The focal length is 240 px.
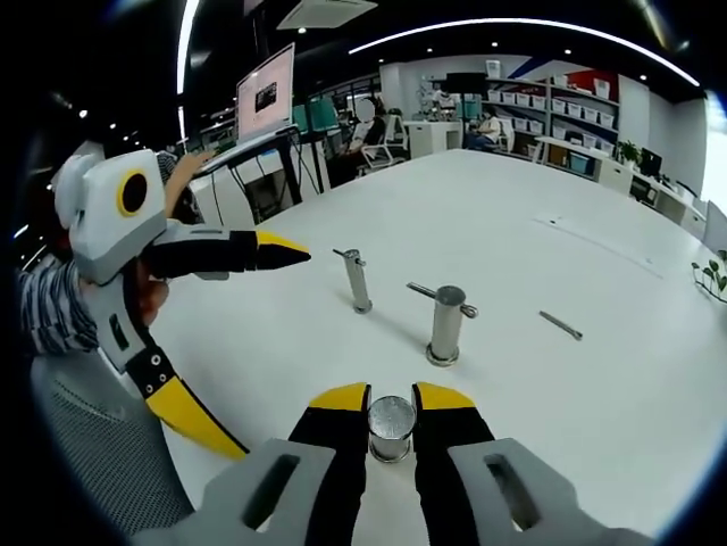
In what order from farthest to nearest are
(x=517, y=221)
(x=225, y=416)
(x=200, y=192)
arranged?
(x=200, y=192) > (x=517, y=221) > (x=225, y=416)

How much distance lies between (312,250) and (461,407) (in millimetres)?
294

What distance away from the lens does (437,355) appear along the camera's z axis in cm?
17.2

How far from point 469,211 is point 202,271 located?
0.392m

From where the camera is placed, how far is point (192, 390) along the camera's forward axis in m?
0.163

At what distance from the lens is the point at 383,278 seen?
0.872 ft

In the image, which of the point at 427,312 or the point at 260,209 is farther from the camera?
the point at 260,209

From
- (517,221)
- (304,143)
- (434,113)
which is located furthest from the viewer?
(434,113)

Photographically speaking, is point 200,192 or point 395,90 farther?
point 395,90

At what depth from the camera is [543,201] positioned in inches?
16.15

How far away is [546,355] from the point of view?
6.31 inches

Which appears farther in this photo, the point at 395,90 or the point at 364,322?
the point at 395,90

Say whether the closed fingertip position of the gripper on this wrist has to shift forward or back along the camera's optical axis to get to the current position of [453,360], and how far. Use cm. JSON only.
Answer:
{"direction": "forward", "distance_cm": 4.9}

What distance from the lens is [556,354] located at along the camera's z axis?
158mm

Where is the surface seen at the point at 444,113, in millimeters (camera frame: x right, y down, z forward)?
(1202, -2987, 3484)

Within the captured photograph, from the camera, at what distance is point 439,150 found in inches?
123.00

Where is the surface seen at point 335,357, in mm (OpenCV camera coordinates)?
(-35, 66, 191)

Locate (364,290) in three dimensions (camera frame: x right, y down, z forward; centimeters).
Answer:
(-1.2, 1.1, 21.6)

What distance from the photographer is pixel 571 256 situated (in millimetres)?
258

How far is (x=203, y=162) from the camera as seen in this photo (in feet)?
1.138

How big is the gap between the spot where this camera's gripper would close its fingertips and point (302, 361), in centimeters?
9.4

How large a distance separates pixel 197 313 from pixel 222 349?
96mm

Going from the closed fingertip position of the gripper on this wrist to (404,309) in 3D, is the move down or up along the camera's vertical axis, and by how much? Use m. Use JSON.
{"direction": "up", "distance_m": 0.032}

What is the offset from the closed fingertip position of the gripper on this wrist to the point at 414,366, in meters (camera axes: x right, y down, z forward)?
(0.024, 0.006, 0.051)

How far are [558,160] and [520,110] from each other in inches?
51.95

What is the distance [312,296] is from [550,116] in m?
5.265

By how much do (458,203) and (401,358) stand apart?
1.099ft
